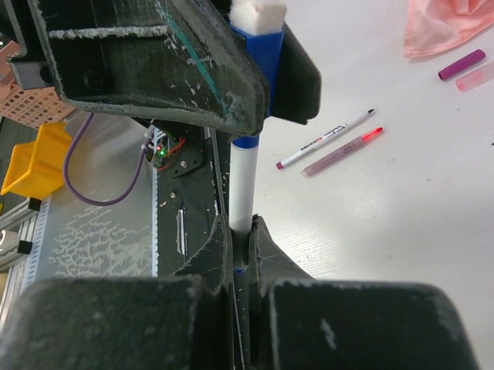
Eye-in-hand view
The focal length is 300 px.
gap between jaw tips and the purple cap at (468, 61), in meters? 0.325 meters.
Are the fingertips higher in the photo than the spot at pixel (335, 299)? Yes.
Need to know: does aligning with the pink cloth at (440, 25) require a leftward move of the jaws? No.
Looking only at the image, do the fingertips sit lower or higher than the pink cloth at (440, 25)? Lower.
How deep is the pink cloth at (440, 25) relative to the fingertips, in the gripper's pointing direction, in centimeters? 26.2 centimeters.
